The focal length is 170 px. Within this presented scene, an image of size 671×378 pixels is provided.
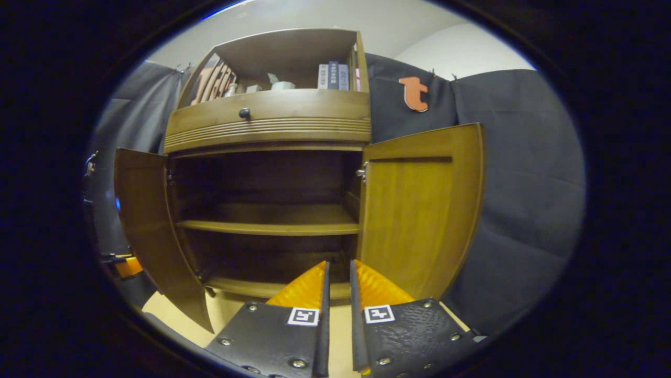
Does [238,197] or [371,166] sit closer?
[371,166]

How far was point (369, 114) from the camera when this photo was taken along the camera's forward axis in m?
0.106

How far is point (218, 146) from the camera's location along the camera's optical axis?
0.296ft

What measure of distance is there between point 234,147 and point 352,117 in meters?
0.082

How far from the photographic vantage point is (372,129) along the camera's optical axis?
0.265 meters

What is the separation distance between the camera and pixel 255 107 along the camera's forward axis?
0.291 ft

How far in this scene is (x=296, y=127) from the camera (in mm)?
96

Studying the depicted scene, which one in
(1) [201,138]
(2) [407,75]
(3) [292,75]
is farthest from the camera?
(2) [407,75]

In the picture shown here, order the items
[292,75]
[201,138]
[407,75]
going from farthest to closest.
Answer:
[407,75]
[292,75]
[201,138]

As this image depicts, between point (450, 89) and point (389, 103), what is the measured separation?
9.15 inches

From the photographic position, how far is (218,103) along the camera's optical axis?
0.271ft

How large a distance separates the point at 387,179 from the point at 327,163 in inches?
6.06

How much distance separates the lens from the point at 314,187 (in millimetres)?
233

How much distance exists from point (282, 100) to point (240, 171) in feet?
0.523

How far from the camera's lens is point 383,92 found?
26.0 cm

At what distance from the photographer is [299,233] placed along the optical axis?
12.3 centimetres

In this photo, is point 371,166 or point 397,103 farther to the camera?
point 397,103

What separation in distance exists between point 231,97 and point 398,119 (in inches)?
10.87

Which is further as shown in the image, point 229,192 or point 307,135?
point 229,192

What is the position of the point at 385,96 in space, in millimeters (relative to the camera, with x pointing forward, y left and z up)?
(262, -93, 207)

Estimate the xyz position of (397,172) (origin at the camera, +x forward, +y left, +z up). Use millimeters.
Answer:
(77, -29, 11)

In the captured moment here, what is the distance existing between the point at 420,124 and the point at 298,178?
0.258 meters

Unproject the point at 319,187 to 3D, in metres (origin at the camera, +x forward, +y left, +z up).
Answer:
(0.234, 0.024, 0.009)
